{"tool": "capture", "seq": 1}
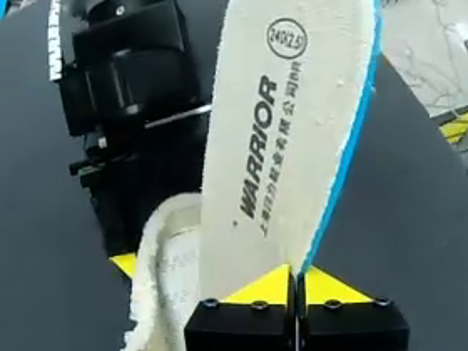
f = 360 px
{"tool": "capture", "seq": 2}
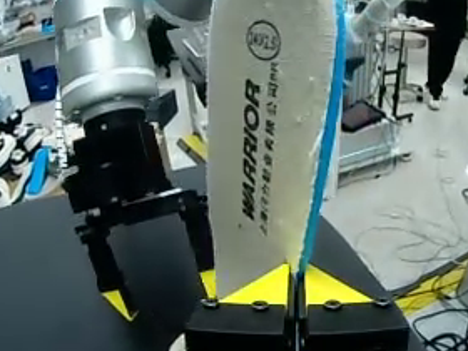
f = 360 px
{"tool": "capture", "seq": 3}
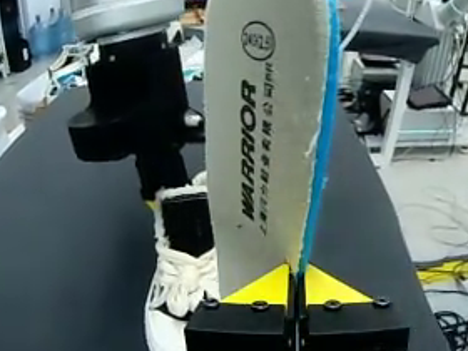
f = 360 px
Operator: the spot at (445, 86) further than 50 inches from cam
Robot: Yes.
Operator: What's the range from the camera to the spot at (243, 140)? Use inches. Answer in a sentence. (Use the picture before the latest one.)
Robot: That's 4.5 inches.
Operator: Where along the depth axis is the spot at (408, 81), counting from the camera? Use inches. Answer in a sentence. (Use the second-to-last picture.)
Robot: I'd estimate 118.2 inches.
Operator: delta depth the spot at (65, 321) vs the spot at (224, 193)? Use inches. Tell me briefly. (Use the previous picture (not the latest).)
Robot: About 11.6 inches further away.
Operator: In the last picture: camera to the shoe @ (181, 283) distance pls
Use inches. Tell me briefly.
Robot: Depth: 12.1 inches.
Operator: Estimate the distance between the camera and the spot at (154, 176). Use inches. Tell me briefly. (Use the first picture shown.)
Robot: Estimated at 9.4 inches.
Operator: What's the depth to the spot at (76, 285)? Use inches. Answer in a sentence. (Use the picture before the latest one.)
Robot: I'd estimate 19.0 inches.
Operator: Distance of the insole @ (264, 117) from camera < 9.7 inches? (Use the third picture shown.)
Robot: Yes.
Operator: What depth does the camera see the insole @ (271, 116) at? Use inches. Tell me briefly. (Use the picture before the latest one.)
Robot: Estimated at 4.1 inches.
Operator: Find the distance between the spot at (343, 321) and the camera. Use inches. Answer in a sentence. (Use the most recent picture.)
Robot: It's about 3.1 inches away.
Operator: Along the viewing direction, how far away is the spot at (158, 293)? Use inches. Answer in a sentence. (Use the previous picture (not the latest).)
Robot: The camera is 18.2 inches from the spot at (158, 293).
